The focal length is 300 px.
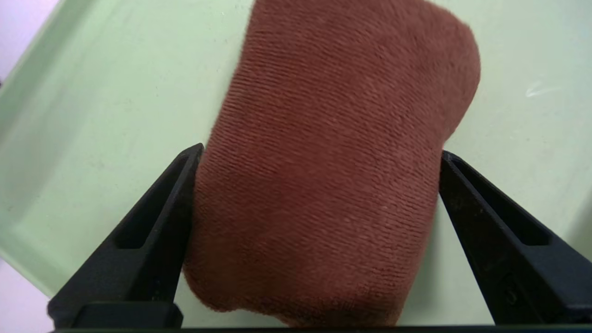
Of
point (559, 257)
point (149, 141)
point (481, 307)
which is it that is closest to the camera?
point (559, 257)

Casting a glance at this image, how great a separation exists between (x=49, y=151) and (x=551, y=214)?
23.9 cm

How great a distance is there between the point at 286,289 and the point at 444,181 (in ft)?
0.234

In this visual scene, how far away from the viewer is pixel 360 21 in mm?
81

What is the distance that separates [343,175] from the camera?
0.080 meters

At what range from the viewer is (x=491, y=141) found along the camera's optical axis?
0.420 feet

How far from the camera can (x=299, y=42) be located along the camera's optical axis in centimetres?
8.3

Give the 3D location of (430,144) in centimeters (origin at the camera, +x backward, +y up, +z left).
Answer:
(-8.7, 0.7, -3.9)

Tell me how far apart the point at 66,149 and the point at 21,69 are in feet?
0.151

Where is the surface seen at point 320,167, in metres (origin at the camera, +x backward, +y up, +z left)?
(-0.081, 0.000, -0.007)

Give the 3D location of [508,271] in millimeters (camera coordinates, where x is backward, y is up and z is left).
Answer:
(-76, -27, -55)

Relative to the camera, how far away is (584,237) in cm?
11.8

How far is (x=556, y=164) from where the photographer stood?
0.406 ft

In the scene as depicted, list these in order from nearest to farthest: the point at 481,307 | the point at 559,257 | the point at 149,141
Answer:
1. the point at 559,257
2. the point at 481,307
3. the point at 149,141

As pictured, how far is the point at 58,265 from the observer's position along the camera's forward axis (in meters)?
0.147

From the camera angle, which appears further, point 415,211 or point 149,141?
point 149,141

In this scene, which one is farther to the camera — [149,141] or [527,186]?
[149,141]

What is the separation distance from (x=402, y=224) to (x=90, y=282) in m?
0.077

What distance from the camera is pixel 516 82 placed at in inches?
5.12

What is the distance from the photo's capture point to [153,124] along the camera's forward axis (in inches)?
5.91

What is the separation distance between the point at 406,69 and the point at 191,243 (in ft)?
0.268

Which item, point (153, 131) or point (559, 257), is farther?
point (153, 131)

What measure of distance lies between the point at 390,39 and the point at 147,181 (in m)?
0.126
